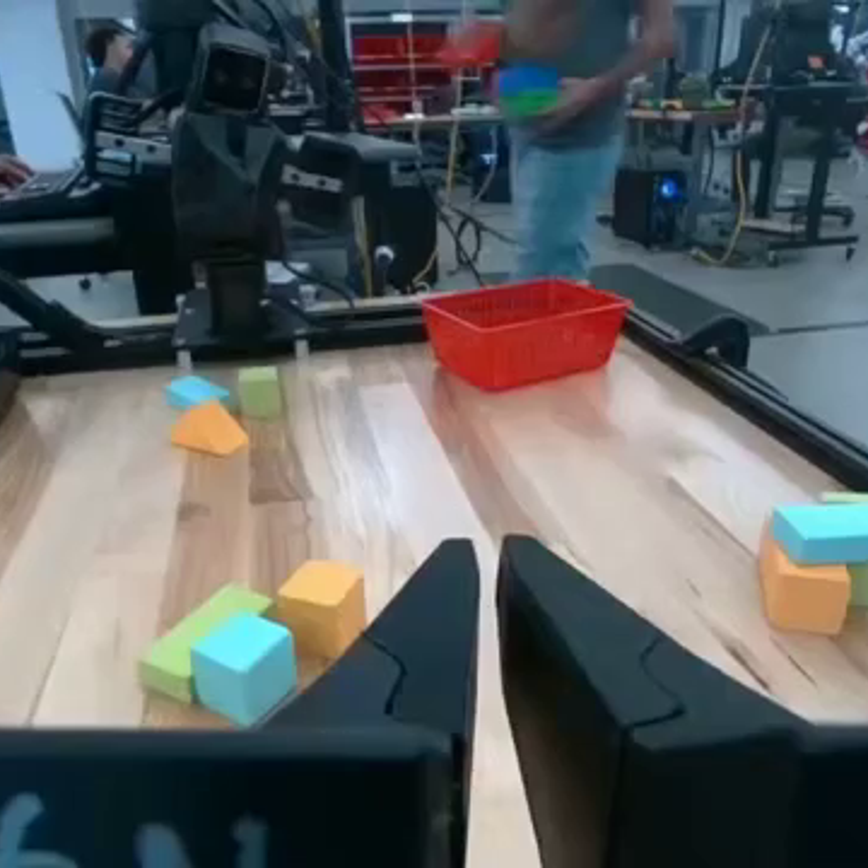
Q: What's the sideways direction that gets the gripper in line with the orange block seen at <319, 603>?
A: Left
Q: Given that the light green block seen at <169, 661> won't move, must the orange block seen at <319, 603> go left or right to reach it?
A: Left
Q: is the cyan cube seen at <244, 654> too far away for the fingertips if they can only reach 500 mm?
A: No
